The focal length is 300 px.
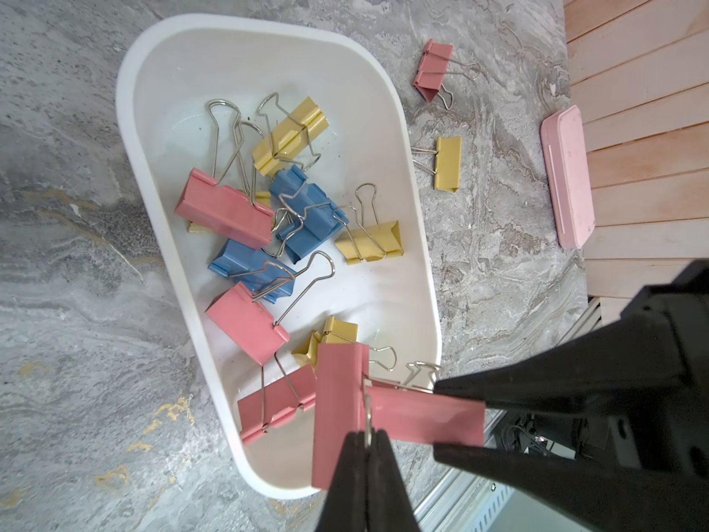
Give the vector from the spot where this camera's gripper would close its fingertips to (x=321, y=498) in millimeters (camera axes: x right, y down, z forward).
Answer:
(-32, 132, 156)

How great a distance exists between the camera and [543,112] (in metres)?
0.45

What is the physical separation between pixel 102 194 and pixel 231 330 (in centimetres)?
10.0

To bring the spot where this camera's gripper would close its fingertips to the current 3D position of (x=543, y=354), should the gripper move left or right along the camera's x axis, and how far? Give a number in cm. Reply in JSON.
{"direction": "right", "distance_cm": 6.3}

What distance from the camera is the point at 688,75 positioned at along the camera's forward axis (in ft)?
1.40

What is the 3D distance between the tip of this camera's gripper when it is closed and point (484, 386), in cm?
4.7

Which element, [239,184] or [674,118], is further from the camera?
[674,118]

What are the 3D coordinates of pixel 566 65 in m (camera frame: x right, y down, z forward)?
(0.351, -0.309, 0.485)

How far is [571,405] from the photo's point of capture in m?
0.10

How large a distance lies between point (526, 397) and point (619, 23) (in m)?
0.66

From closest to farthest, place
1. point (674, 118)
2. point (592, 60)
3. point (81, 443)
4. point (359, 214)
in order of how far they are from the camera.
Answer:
point (81, 443) < point (359, 214) < point (674, 118) < point (592, 60)

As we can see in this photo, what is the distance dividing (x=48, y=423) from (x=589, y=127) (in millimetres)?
769

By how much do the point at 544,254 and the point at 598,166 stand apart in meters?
0.23

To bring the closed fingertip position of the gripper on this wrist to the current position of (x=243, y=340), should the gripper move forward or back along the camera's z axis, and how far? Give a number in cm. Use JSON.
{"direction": "forward", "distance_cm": 9.8}

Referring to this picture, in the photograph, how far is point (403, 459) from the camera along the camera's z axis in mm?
300

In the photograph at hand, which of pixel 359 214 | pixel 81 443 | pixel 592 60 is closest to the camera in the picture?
pixel 81 443

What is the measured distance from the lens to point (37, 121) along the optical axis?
0.519 feet

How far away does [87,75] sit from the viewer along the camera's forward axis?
16.8cm

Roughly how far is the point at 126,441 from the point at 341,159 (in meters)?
0.23

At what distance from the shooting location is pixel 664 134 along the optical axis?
1.515 feet

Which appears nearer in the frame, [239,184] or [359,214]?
[239,184]

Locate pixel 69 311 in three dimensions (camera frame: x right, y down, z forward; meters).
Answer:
(-0.152, 0.023, 0.165)

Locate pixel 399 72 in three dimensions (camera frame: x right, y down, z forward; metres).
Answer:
(0.044, -0.173, 0.287)

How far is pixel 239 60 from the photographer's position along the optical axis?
16.3 cm

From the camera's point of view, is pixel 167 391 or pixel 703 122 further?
pixel 703 122

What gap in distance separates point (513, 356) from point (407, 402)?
0.38m

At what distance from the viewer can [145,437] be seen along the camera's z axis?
0.603 ft
